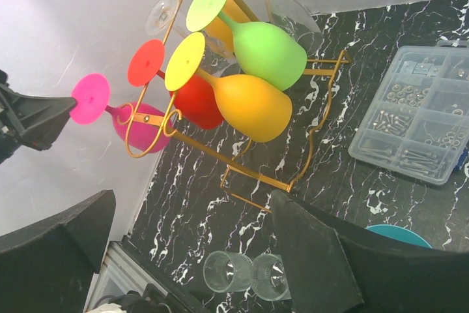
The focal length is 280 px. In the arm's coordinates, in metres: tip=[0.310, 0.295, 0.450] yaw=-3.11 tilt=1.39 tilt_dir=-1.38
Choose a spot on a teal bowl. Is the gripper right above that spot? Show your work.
Teal bowl: pixel (405, 233)
Spot straight below the gripper: (367, 259)
Offset right in the image ≈ 0.072 m
Offset up in the image ≈ 0.008 m
Image right, in the arm's axes = (cos(yaw), sin(yaw)) = (cos(-3.11), sin(-3.11)) = (-1.000, -0.032)
Image up, in the arm's axes = (-sin(yaw), cos(yaw)) = (0.032, -1.000)
Move = offset right × image right + offset up × image up = 0.072 × (-1.000, -0.032) + 0.008 × (0.032, -1.000) = (-0.072, -0.010) m
New position = tip + move = (0.310, 0.295) + (-0.072, -0.010) = (0.238, 0.285) m
Length of the move = √((-0.072)² + (-0.010)²) = 0.073 m
Lined up (within 0.02 m)? 0.073 ≥ 0.02, so no
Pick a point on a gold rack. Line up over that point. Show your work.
Gold rack: pixel (157, 120)
Spot straight below the gripper: (367, 259)
Offset right in the image ≈ -0.128 m
Offset up in the image ≈ 0.148 m
Image right, in the arm's axes = (cos(yaw), sin(yaw)) = (cos(-3.11), sin(-3.11)) = (-1.000, -0.032)
Image up, in the arm's axes = (-sin(yaw), cos(yaw)) = (0.032, -1.000)
Move = offset right × image right + offset up × image up = -0.128 × (-1.000, -0.032) + 0.148 × (0.032, -1.000) = (0.133, -0.144) m
New position = tip + move = (0.310, 0.295) + (0.133, -0.144) = (0.443, 0.151) m
Length of the move = √(0.133² + (-0.144)²) = 0.196 m
Lined up before moving (within 0.02 m)? 0.196 ≥ 0.02, so no
